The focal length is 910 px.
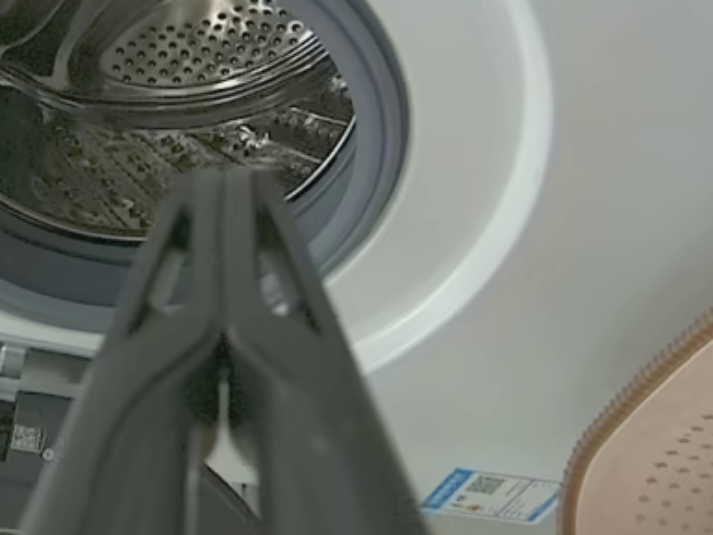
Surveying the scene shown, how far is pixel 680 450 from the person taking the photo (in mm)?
641

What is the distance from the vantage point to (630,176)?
569mm

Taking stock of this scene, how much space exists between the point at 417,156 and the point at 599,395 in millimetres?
280

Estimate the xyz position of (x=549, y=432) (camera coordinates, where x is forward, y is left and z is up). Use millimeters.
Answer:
(771, -146, -126)

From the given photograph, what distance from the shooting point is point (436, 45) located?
1.642 feet

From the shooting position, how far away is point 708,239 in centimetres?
62.1

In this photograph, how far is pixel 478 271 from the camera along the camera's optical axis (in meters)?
0.620

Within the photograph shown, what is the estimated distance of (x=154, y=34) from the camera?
0.877m

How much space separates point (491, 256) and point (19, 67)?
541 millimetres

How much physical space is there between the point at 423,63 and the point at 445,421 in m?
0.329

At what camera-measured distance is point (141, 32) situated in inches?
34.33

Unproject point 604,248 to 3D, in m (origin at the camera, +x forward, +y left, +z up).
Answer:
(0.613, -0.154, 0.014)

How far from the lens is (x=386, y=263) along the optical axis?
0.624 m

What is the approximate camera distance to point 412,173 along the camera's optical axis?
1.862 feet

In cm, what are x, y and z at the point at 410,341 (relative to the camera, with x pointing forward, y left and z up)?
(66.5, -3.4, -5.0)
